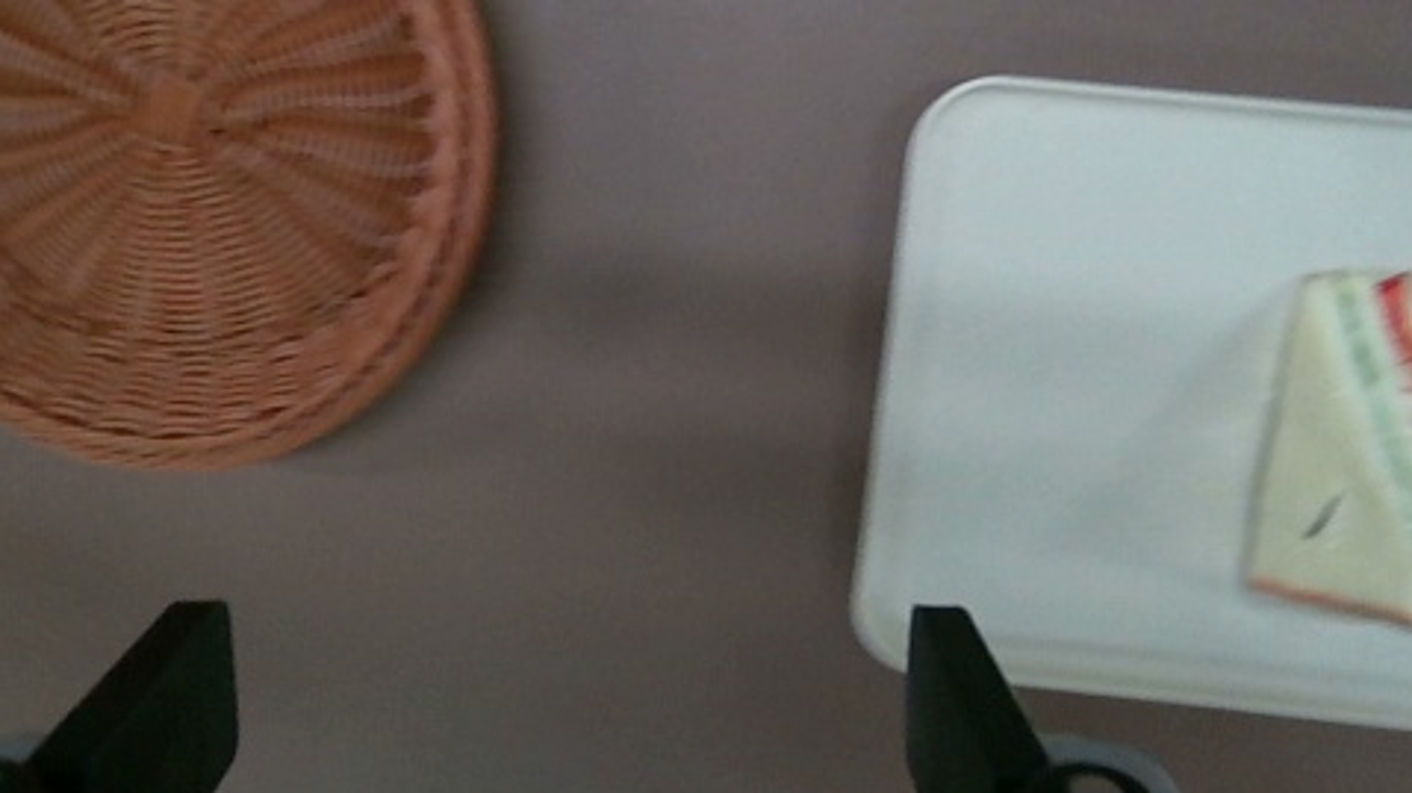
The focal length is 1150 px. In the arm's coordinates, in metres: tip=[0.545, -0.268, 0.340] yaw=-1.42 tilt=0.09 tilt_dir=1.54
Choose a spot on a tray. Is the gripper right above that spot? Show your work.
Tray: at (1042, 384)
Going straight down, the gripper lands at: (704, 256)
Gap right in the image ≈ 0.144 m
Gap up in the image ≈ -0.055 m
Image right, in the arm's axes = (cos(yaw), sin(yaw)) = (cos(-1.42), sin(-1.42)) = (0.150, -0.989)
Image up, in the arm's axes = (-sin(yaw), cos(yaw)) = (0.989, 0.150)
Move = gap right · image right + gap up · image up = 0.144 · (0.150, -0.989) + (-0.055) · (0.989, 0.150) = (-0.033, -0.151) m
New position = tip + move = (0.545, -0.268) + (-0.033, -0.151) = (0.512, -0.419) m
Length of the move = √((-0.033)² + (-0.151)²) = 0.155 m
Lined up (within 0.02 m)? 0.155 ≥ 0.02, so no
